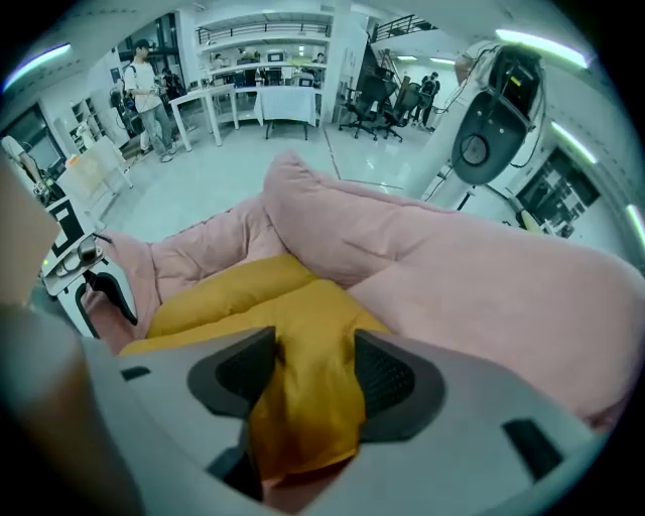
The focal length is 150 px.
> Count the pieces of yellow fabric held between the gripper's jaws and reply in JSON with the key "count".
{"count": 1}
> depth of the spot near x=403, y=251
Reply in plain English.
It's about 15.3 cm away.
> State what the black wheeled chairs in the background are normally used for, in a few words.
sitting on
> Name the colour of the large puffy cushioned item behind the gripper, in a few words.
pale pink
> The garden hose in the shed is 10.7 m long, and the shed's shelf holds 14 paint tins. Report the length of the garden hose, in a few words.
10.7 m
